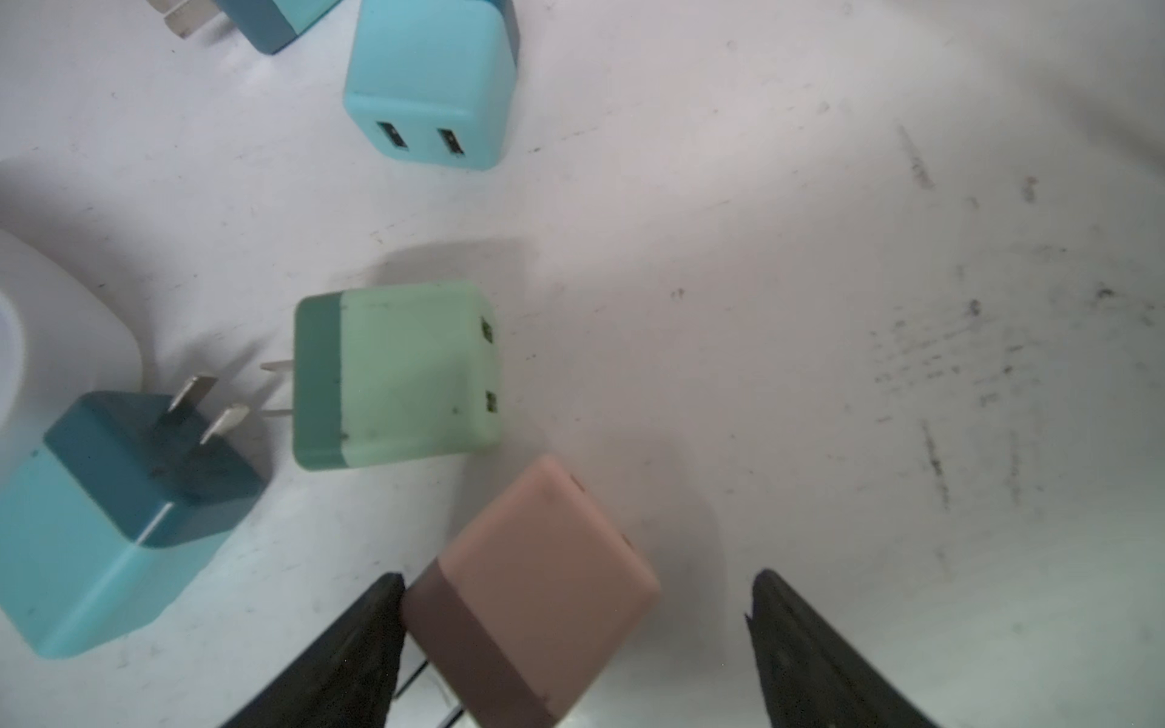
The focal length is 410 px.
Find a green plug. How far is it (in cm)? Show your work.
Pixel: (398, 372)
Opposite edges: (388, 286), (401, 461)
Span in pixels = √((401 − 388)² + (461 − 286)²) = 175 px
Real span ≈ 4.0 cm
Distance from the camera = focal length × real span / span in pixels = 410 × 4.0 / 175 = 9.4 cm
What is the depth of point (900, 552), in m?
0.11
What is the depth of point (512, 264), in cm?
12.6
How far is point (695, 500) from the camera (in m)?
0.11
